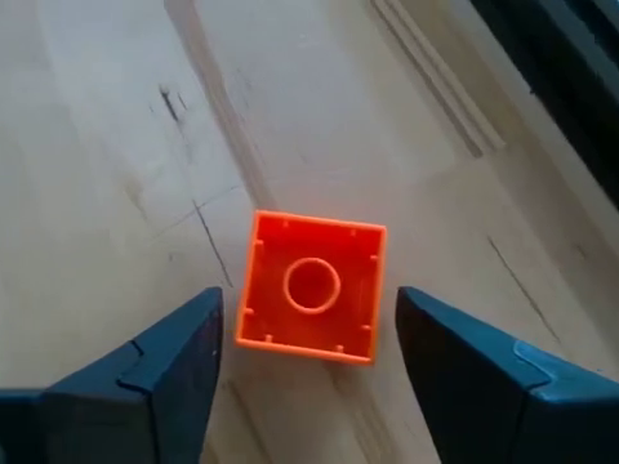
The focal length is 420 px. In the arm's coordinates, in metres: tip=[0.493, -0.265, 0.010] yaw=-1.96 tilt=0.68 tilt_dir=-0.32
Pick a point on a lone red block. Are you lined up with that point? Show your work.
Lone red block: at (312, 286)
Where the gripper would land if it went straight down: (316, 305)
Offset right in the picture ≈ -0.001 m
Offset up in the picture ≈ 0.003 m
Picture right, in the arm's axes = (cos(yaw), sin(yaw)) = (cos(-1.96), sin(-1.96)) = (-0.379, -0.925)
Picture up, in the arm's axes = (-sin(yaw), cos(yaw)) = (0.925, -0.379)
Move = offset right × picture right + offset up × picture up = -0.001 × (-0.379, -0.925) + 0.003 × (0.925, -0.379) = (0.003, 0.000) m
Target = tip + move = (0.493, -0.265) + (0.003, 0.000) = (0.496, -0.265) m
Length of the move = √(0.003² + 0.000²) = 0.003 m
Lined up (within 0.02 m)? 0.003 < 0.02, so yes
